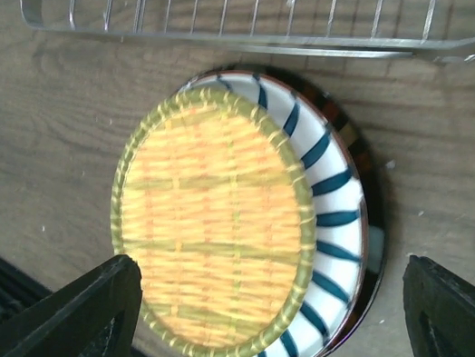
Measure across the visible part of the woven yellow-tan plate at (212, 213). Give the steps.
True size ≈ 17.3 cm
Edges: (164, 101), (266, 347)
Apparent size = √((266 − 164)² + (347 − 101)²) = 266 px
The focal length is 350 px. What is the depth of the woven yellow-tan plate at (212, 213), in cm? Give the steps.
Depth = focal length × true size ÷ apparent size = 350 × 17.3 ÷ 266 = 22.8 cm
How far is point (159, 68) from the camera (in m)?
0.341
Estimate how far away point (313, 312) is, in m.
0.208
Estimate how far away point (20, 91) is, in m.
0.474
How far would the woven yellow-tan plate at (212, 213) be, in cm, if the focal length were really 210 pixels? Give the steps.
Depth = focal length × true size ÷ apparent size = 210 × 17.3 ÷ 266 = 13.7 cm
